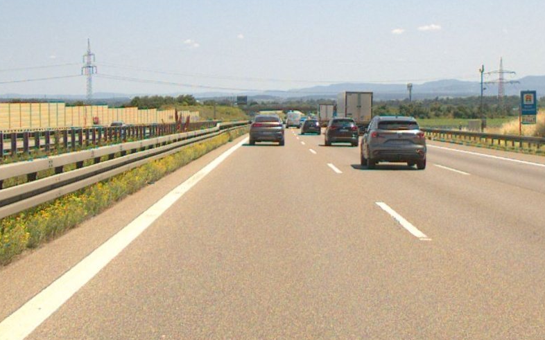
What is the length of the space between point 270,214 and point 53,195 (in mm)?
3780

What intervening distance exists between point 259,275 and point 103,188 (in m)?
8.17

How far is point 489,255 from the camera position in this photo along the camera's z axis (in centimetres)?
1258

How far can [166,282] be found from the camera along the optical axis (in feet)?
34.4

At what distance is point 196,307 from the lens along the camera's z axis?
907 cm

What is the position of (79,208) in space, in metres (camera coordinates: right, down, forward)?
(-2.72, 0.52, 15.87)

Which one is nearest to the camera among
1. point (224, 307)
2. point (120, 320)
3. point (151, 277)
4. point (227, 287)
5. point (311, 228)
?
point (120, 320)

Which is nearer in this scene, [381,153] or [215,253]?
[215,253]

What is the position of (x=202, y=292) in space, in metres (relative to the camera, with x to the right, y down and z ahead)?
(-0.61, 1.01, 9.77)

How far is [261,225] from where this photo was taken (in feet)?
52.1

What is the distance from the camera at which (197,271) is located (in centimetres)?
1106

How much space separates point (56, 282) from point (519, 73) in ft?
171

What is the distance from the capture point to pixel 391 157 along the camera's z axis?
1314 inches

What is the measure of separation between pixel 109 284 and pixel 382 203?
10.4m

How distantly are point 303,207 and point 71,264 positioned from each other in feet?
25.7

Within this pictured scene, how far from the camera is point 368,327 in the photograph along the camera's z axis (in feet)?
27.0

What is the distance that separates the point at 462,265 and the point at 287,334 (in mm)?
4285

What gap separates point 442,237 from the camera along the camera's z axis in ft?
47.4

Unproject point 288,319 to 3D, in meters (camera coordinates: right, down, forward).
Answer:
(0.12, 1.07, 8.51)

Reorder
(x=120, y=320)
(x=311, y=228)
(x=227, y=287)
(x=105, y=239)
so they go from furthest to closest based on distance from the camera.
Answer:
(x=311, y=228) → (x=105, y=239) → (x=227, y=287) → (x=120, y=320)

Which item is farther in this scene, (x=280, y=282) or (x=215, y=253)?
(x=215, y=253)

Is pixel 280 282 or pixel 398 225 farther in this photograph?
pixel 398 225

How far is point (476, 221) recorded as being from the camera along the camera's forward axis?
16809mm
